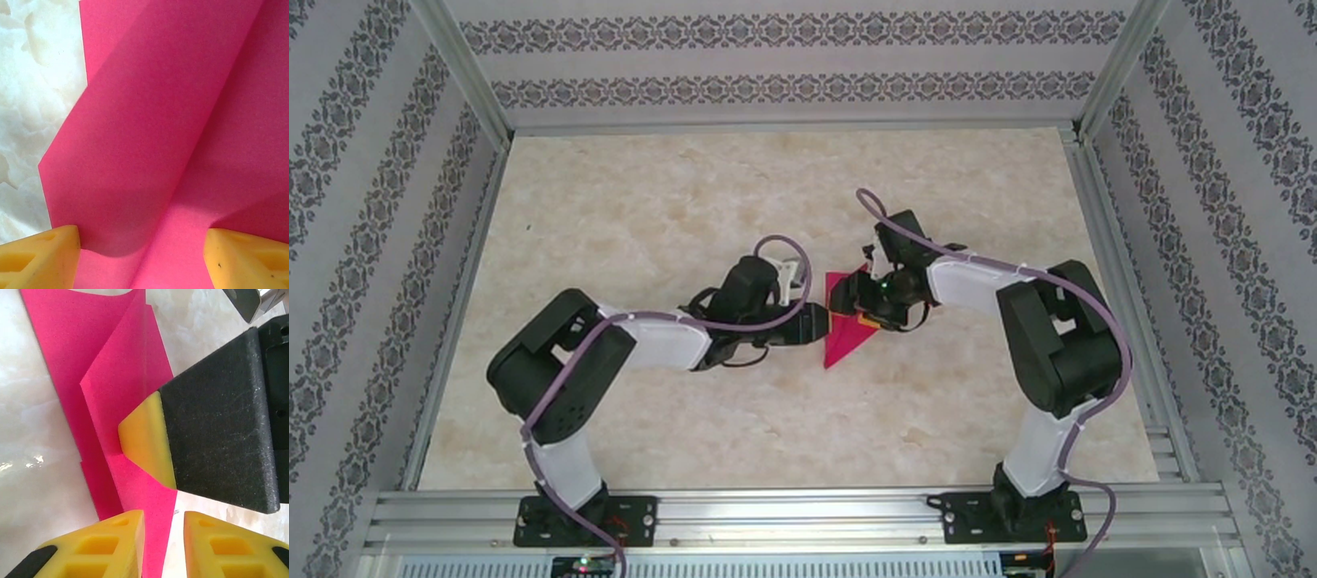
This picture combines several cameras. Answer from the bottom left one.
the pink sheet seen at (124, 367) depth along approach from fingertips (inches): 3.3
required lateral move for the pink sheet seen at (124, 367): left
